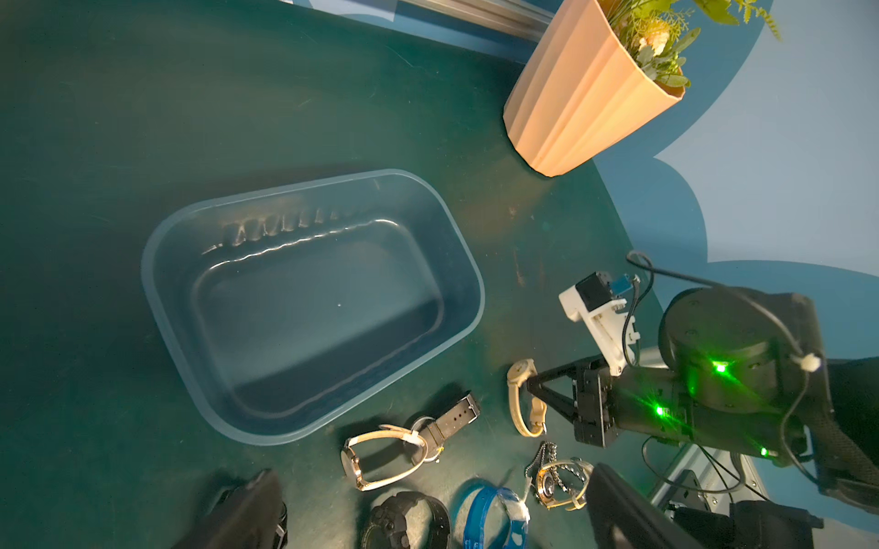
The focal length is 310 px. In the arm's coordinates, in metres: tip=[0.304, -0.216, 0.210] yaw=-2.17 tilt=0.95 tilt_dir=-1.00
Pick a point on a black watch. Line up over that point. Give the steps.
Black watch: pixel (386, 527)
Spot straight below the gripper: (322, 437)
Gap right in the image ≈ 0.046 m
Gap up in the image ≈ -0.056 m
Image right, in the arm's axes = (cos(yaw), sin(yaw)) = (cos(-2.17), sin(-2.17)) = (-0.564, -0.826)
Image up, in the arm's axes = (-sin(yaw), cos(yaw)) = (0.826, -0.564)
Move = gap right * image right + gap up * image up = 0.046 * (-0.564, -0.826) + (-0.056) * (0.826, -0.564) = (-0.072, -0.006) m
Goal = tip + move = (0.304, -0.216) + (-0.072, -0.006) = (0.232, -0.222) m
Length of the move = sqrt((-0.072)^2 + (-0.006)^2) = 0.072 m
Lined up before moving (within 0.02 m)? 0.072 >= 0.02, so no
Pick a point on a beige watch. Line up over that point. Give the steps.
Beige watch: pixel (523, 368)
Spot straight below the gripper: (322, 437)
Gap right in the image ≈ 0.214 m
Gap up in the image ≈ 0.064 m
Image right, in the arm's axes = (cos(yaw), sin(yaw)) = (cos(-2.17), sin(-2.17)) = (-0.564, -0.826)
Image up, in the arm's axes = (-sin(yaw), cos(yaw)) = (0.826, -0.564)
Move = gap right * image right + gap up * image up = 0.214 * (-0.564, -0.826) + 0.064 * (0.826, -0.564) = (-0.068, -0.213) m
Goal = tip + move = (0.304, -0.216) + (-0.068, -0.213) = (0.236, -0.429) m
Length of the move = sqrt((-0.068)^2 + (-0.213)^2) = 0.224 m
Lined up before moving (within 0.02 m)? 0.224 >= 0.02, so no
